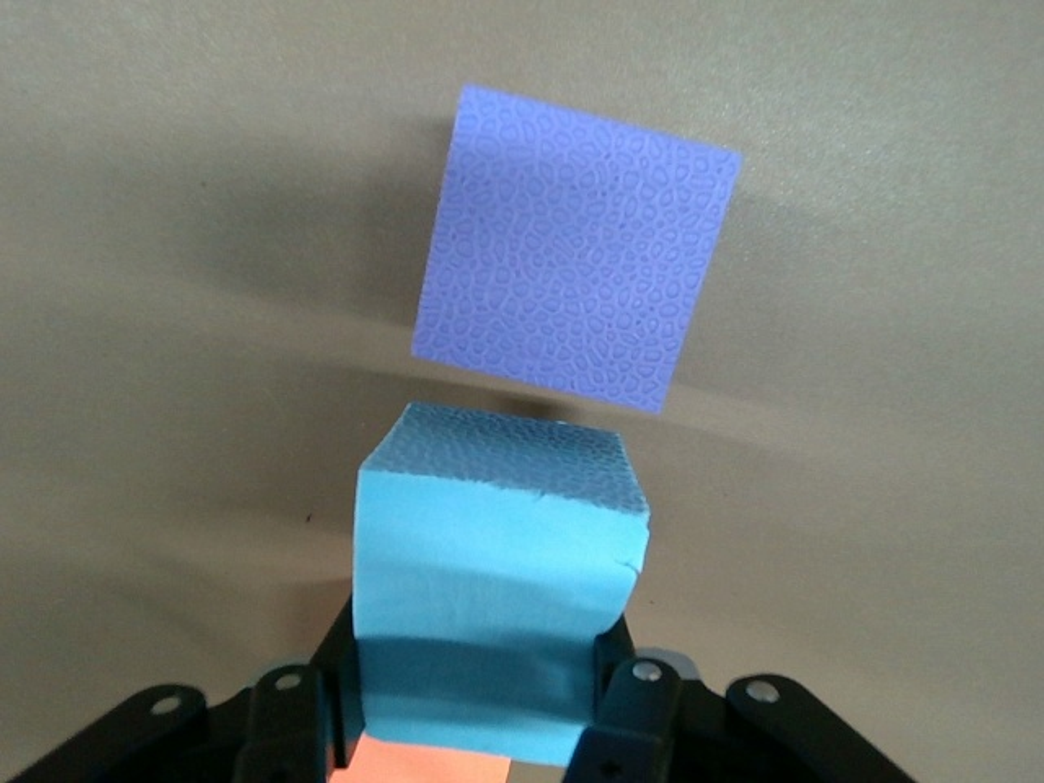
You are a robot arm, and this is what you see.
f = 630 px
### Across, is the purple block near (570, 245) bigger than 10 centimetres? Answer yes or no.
no

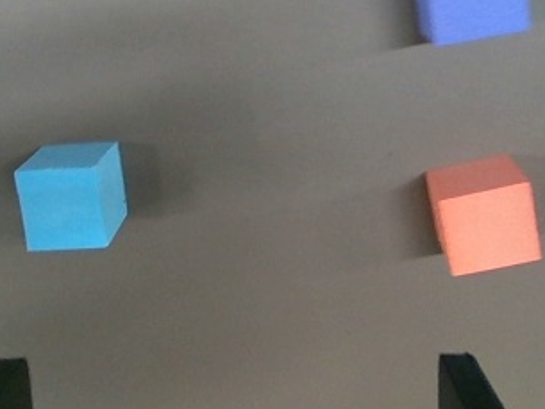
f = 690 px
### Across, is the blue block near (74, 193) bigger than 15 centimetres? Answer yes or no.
no

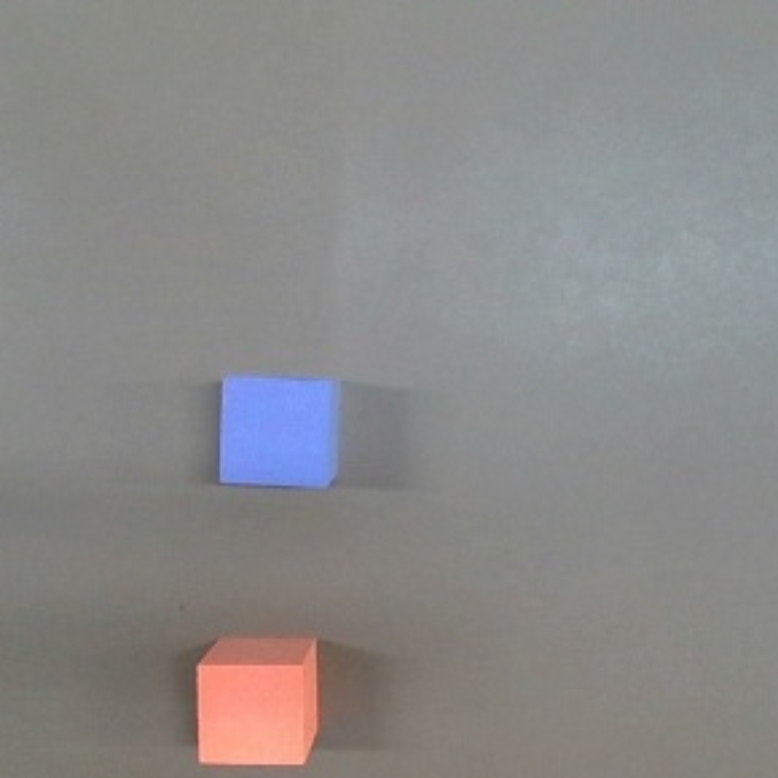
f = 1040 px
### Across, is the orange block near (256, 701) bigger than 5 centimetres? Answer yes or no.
yes

